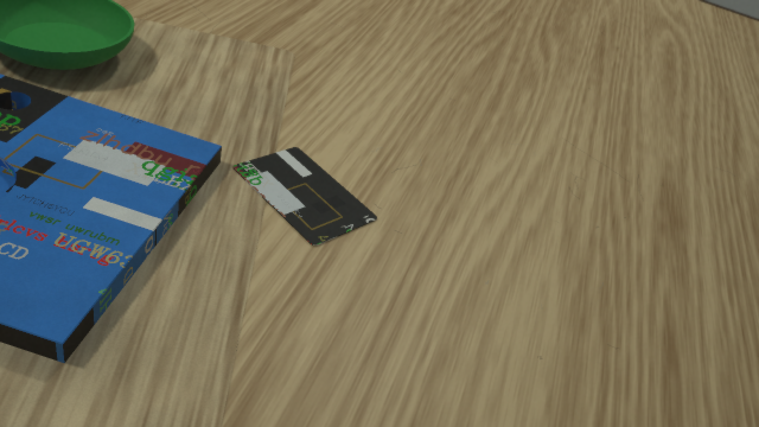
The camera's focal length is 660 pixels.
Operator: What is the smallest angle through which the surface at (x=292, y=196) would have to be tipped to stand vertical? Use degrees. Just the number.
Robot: 90
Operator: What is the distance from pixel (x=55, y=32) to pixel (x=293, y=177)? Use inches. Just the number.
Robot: 8.8
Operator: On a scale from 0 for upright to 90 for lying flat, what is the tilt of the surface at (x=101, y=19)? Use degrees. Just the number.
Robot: 44
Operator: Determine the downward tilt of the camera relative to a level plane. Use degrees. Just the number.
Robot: 38
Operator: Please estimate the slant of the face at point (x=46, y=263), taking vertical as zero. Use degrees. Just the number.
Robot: 90
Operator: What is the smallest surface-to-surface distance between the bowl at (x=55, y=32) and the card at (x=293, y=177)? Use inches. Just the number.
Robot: 5.0
